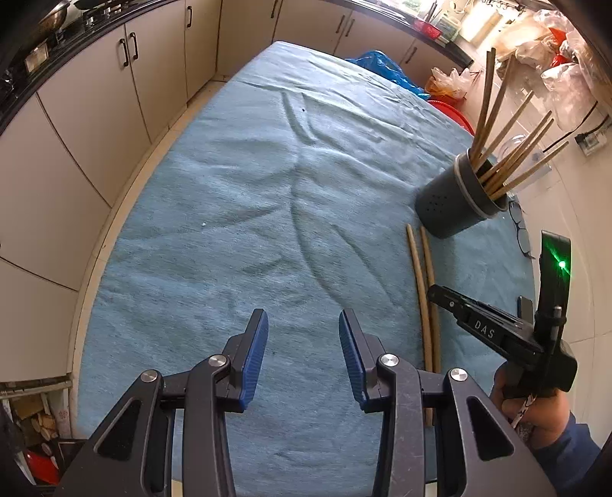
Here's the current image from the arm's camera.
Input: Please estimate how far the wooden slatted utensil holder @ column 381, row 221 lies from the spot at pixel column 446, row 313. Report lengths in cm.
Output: I can't tell, because I don't see any wooden slatted utensil holder.
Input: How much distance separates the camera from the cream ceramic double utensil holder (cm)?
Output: I can't answer that: there isn't a cream ceramic double utensil holder in the photo.
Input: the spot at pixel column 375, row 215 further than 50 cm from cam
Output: no
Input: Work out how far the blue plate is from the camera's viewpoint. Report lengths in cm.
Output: I can't find the blue plate in this picture.
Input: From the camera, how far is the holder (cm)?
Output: From the lens, the holder is about 21.0 cm away.
